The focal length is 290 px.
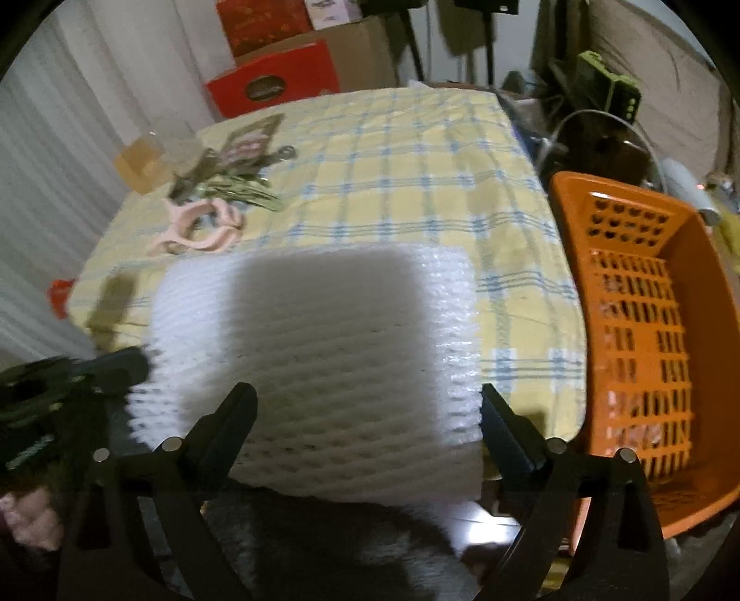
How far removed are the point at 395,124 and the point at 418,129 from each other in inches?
1.02

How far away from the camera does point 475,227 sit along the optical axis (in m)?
0.16

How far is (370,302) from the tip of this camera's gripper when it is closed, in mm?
39

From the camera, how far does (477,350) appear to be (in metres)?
0.11

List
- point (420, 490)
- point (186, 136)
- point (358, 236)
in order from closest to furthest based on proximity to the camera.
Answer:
point (420, 490) < point (358, 236) < point (186, 136)

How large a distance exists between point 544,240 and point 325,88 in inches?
25.07

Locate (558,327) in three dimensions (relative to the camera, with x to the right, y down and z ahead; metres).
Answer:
(0.095, 0.010, 0.115)

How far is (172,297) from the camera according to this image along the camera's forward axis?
15.3cm

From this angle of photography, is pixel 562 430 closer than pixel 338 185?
Yes

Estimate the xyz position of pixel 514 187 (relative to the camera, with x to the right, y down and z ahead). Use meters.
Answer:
(0.107, -0.084, 0.166)

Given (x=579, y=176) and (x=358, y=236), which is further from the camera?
(x=579, y=176)

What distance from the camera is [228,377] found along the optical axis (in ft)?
0.41

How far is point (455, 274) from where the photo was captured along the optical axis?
13.4 centimetres

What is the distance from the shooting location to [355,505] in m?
0.10

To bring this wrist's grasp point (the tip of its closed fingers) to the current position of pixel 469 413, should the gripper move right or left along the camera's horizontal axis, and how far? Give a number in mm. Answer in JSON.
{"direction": "right", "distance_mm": 41}

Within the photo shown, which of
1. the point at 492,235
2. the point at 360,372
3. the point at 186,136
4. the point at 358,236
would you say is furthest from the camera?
the point at 186,136

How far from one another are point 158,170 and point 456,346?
466 mm

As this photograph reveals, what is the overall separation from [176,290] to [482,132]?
273 mm

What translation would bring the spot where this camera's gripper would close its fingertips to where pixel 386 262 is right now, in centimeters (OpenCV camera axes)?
(1.1, -5.9, 1.1)

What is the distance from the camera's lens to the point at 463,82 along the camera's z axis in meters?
0.75

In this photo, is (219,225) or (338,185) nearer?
(219,225)

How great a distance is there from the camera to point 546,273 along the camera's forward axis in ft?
0.43

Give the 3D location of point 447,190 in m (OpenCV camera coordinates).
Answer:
(0.059, -0.080, 0.179)

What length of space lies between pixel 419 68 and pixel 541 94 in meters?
0.37

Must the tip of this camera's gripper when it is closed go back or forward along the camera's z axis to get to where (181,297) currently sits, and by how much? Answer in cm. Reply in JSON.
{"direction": "forward", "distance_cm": 2.2}

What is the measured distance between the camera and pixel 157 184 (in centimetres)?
32.1

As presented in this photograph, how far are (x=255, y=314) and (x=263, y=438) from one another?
0.06 m
